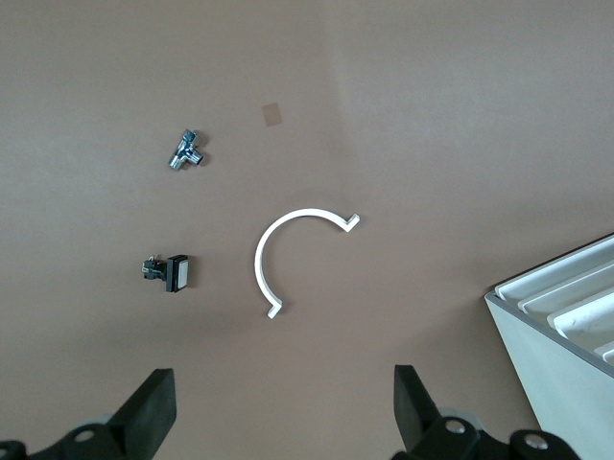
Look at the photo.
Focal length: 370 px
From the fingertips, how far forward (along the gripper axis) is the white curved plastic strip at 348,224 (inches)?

14.9

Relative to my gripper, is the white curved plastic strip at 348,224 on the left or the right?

right

